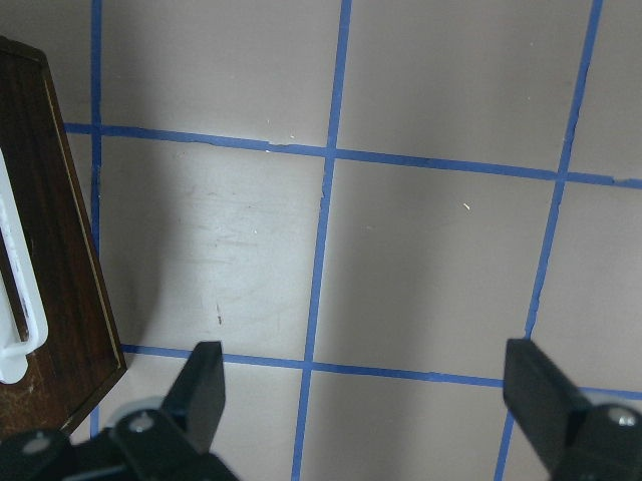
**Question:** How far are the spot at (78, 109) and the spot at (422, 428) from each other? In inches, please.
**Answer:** 19.9

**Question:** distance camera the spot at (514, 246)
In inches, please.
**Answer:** 19.5

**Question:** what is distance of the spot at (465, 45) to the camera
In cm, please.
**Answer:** 45.2

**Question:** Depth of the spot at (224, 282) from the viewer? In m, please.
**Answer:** 0.504

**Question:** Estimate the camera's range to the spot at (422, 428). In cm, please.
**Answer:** 54.3

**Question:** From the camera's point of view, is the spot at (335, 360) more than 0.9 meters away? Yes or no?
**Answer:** no

